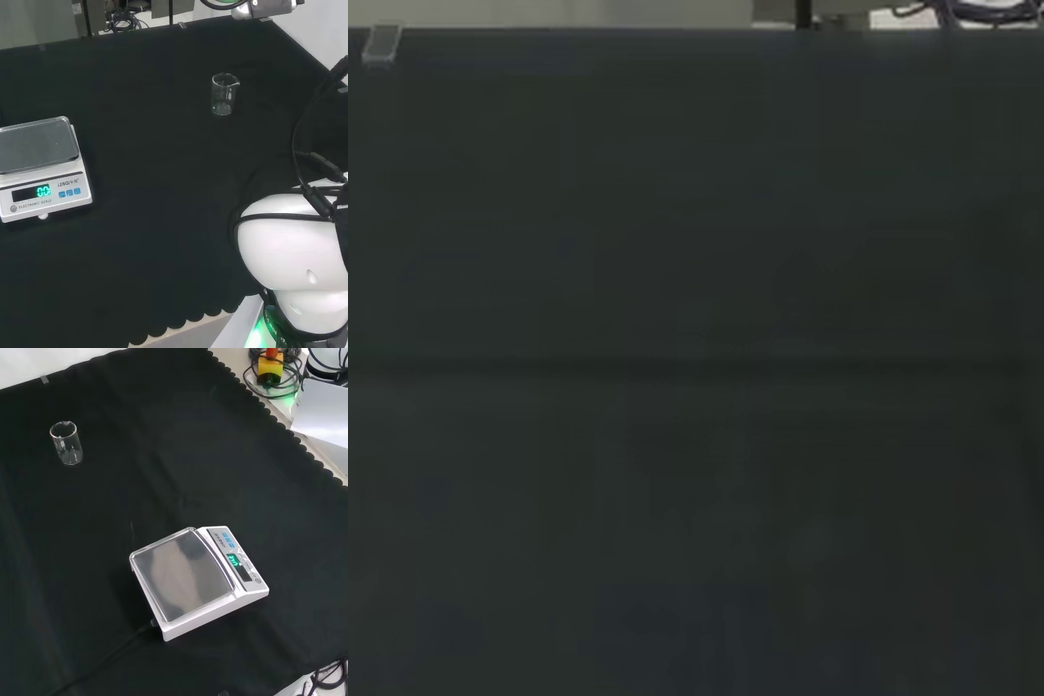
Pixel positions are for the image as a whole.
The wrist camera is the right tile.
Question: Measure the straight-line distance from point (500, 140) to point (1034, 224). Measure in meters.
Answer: 0.305 meters

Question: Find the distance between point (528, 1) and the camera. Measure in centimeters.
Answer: 191.4 centimeters

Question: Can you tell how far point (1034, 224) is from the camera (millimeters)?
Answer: 905 millimeters

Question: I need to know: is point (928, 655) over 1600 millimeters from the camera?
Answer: nope

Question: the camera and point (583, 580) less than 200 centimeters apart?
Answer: yep

